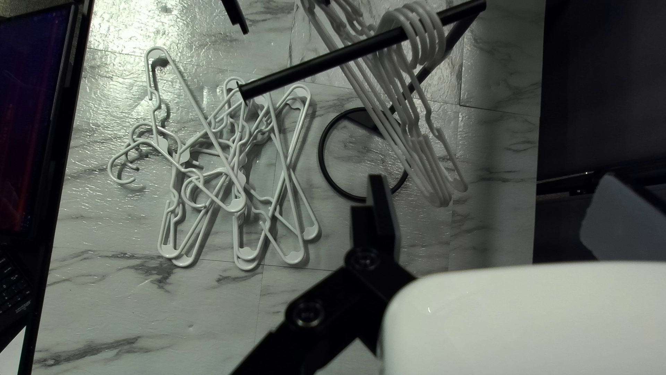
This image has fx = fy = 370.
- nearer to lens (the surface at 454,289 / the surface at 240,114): The surface at 454,289.
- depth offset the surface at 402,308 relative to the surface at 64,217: -475 millimetres.
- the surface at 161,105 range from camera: 581 millimetres.
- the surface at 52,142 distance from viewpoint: 555 millimetres.
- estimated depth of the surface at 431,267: 625 millimetres.
